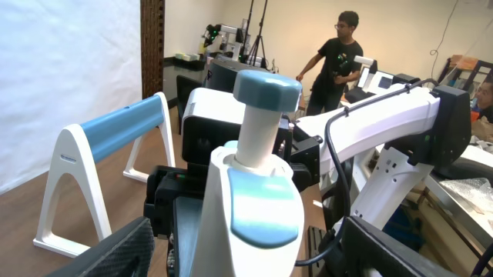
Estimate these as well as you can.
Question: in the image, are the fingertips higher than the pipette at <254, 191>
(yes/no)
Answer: No.

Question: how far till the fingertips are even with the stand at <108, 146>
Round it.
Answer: Counting only the direction the gripper points, the stand at <108, 146> is ahead of the jaw tips by 32 cm.

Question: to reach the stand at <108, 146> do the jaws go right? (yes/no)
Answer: no

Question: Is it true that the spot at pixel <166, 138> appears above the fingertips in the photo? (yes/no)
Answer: Yes.

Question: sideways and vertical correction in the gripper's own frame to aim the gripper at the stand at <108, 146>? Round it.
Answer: The in-plane displacement from the gripper axis to the stand at <108, 146> amounts to 27 cm left and 14 cm down.

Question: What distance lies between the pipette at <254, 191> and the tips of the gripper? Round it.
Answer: The separation between the fingertips and the pipette at <254, 191> measures 3 cm.

